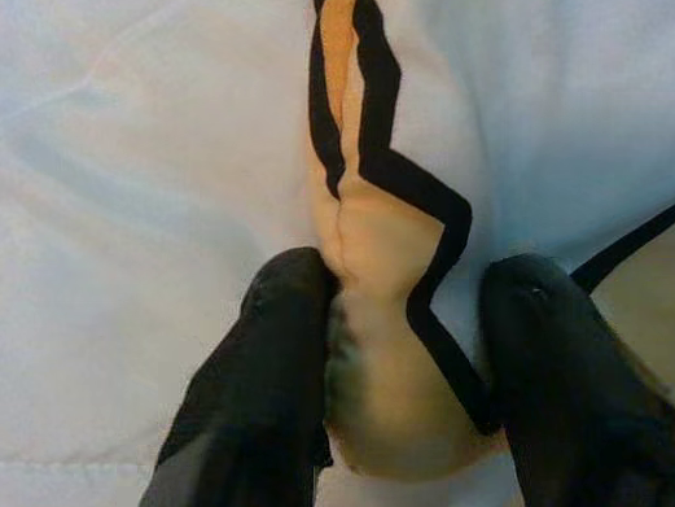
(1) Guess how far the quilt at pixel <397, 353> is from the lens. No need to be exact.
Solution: The camera is 82 mm from the quilt at pixel <397, 353>.
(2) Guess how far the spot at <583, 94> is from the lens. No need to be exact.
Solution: The camera is 87 mm from the spot at <583, 94>.
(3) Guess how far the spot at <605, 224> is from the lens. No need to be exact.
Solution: The camera is 96 mm from the spot at <605, 224>.
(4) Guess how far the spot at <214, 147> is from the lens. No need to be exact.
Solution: The camera is 105 mm from the spot at <214, 147>.
